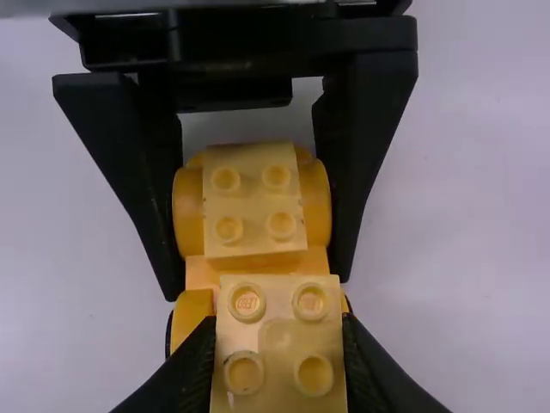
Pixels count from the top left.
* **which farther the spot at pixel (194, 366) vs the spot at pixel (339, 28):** the spot at pixel (339, 28)
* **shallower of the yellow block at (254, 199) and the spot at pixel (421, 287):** the yellow block at (254, 199)
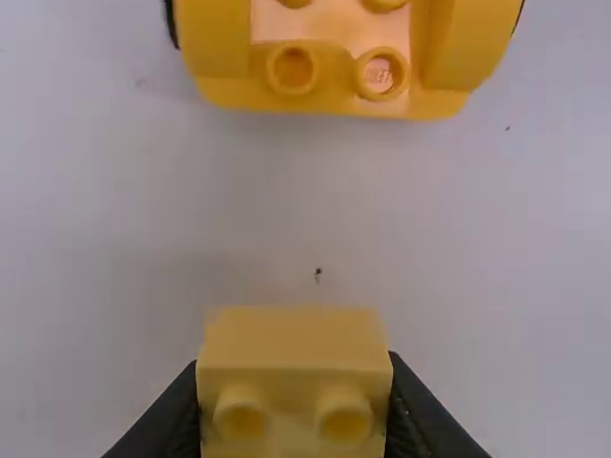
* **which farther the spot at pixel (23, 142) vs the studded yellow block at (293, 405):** the spot at pixel (23, 142)
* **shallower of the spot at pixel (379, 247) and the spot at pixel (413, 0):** the spot at pixel (413, 0)
